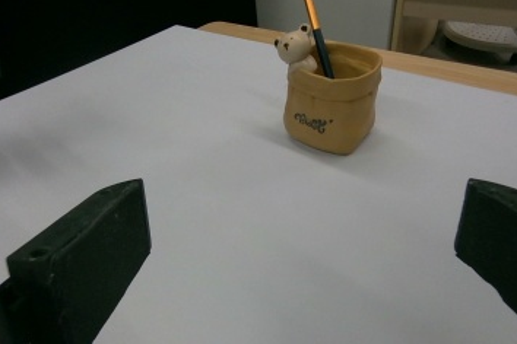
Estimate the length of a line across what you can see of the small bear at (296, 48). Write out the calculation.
Real size ≈ 2.8 cm
Edge pixels: (277, 52), (312, 46)
Size in the image = √((312 − 277)² + (52 − 46)²) = 36 px
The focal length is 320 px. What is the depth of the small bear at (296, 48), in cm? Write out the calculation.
Distance = focal length × real size / size in the image = 320 × 2.8 / 36 = 24.9 cm
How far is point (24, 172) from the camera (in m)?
0.326
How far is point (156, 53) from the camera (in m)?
0.533
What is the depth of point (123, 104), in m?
0.413
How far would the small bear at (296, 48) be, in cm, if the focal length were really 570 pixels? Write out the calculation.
Distance = focal length × real size / size in the image = 570 × 2.8 / 36 = 44.3 cm
